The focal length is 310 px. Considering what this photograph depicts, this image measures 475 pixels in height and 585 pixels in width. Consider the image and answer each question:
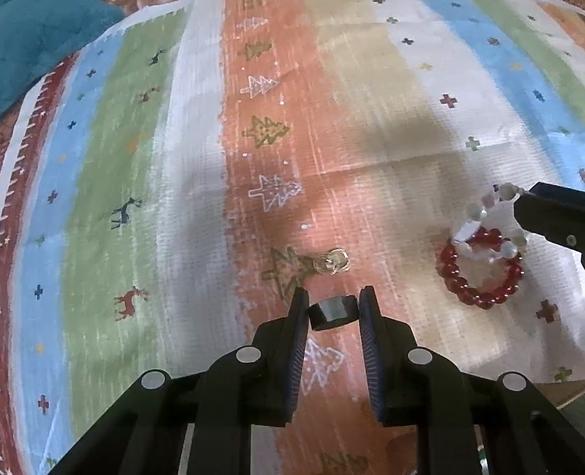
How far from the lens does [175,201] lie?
256 millimetres

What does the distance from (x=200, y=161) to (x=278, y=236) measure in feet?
0.346

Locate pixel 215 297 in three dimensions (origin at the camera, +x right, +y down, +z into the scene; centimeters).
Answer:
(-5.6, 4.4, 22.0)

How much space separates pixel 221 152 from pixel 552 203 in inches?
9.94

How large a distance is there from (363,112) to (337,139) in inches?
1.69

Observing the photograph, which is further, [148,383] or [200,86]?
[200,86]

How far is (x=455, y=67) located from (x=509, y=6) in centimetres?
32.7

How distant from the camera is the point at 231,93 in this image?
300 mm

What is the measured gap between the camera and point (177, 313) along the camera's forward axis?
0.220 metres

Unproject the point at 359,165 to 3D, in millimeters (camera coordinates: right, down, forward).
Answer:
(56, -61, 254)

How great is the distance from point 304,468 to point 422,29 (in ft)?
1.605

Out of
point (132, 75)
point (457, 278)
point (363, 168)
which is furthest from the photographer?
point (132, 75)

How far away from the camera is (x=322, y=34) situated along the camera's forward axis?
0.327 metres

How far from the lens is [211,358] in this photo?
20.3 centimetres

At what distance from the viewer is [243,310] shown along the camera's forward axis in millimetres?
214

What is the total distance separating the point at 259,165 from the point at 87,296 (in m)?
0.197

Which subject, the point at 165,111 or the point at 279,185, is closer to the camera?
the point at 279,185

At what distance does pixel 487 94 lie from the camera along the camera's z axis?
0.270 meters

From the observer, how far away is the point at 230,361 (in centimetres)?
7.8

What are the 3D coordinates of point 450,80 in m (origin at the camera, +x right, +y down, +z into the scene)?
(0.171, -0.175, 0.282)

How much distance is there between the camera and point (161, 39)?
14.45 inches

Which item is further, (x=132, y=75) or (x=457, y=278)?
(x=132, y=75)

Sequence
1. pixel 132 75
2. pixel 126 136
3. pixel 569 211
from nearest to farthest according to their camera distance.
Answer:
pixel 569 211 → pixel 126 136 → pixel 132 75
